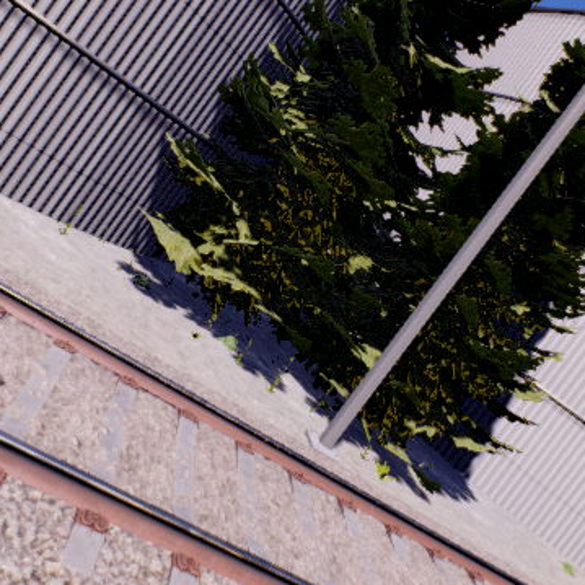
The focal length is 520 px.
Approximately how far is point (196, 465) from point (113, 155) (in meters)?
6.36

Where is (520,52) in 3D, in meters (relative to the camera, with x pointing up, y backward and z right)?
(7.18, -14.68, 6.82)

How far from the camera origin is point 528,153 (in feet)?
31.4

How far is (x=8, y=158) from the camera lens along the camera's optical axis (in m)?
8.64

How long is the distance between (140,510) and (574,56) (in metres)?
11.9

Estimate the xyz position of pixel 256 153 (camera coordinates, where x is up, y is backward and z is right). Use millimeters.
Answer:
(3291, -11969, -829)

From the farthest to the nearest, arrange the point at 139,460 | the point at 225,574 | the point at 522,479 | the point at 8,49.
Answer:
1. the point at 522,479
2. the point at 8,49
3. the point at 139,460
4. the point at 225,574

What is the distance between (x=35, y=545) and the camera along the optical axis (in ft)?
11.5

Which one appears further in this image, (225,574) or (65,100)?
(65,100)

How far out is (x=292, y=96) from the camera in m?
9.90

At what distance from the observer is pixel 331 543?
5864 millimetres

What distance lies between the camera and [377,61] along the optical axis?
910 centimetres

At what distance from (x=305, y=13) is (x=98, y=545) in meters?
10.1

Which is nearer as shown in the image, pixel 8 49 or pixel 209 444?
pixel 209 444

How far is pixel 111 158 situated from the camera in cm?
954

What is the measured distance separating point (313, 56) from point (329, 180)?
2.94 metres

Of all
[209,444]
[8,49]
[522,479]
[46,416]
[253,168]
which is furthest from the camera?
[522,479]

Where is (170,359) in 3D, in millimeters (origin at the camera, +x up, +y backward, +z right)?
(-905, -7618, -1727)

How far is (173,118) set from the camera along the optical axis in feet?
32.0

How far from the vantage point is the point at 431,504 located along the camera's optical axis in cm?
962

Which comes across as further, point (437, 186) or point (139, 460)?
point (437, 186)

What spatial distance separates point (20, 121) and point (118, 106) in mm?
1586

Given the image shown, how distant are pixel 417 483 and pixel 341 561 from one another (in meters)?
4.95
